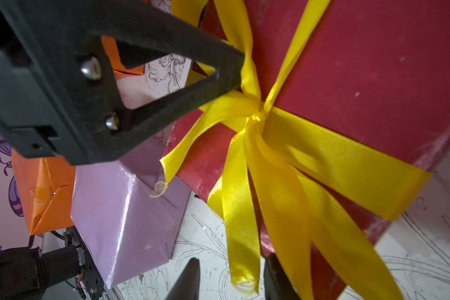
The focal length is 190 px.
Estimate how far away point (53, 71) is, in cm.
5.7
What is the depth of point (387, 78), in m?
0.07
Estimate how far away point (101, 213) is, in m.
0.20
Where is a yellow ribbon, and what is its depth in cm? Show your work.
Location: (280, 148)
Opposite edges: (175, 147), (428, 174)
Span in pixels = sqrt((428 - 175)^2 + (174 - 147)^2) = 254 px
Actual span ≈ 11.5 cm
Depth = focal length * actual span / span in pixels = 190 * 11.5 / 254 = 8.6 cm
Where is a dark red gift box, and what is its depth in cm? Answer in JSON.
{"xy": [395, 75], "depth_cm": 6.5}
